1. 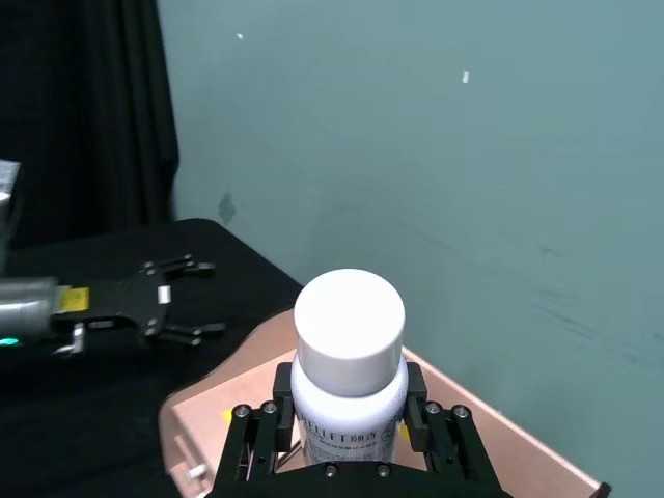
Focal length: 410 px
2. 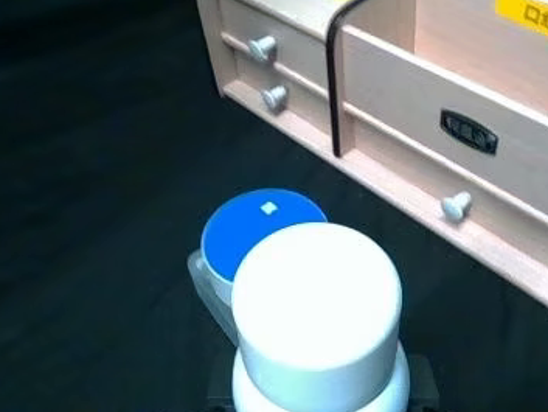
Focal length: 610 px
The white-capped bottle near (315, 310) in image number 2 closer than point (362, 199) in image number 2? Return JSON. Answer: {"result": true}
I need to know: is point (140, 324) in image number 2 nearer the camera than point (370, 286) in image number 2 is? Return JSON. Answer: {"result": false}
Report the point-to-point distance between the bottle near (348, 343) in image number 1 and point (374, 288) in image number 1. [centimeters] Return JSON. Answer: {"result_cm": 2.2}
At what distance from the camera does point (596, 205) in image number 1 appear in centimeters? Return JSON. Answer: {"result_cm": 35.5}
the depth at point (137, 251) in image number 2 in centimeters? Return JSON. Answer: {"result_cm": 33.3}
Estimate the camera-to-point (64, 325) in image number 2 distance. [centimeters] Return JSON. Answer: {"result_cm": 30.6}
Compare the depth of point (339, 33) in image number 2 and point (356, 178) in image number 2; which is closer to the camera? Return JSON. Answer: {"result": "point (339, 33) in image number 2"}
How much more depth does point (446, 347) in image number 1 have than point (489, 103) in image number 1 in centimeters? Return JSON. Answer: {"result_cm": 10.7}
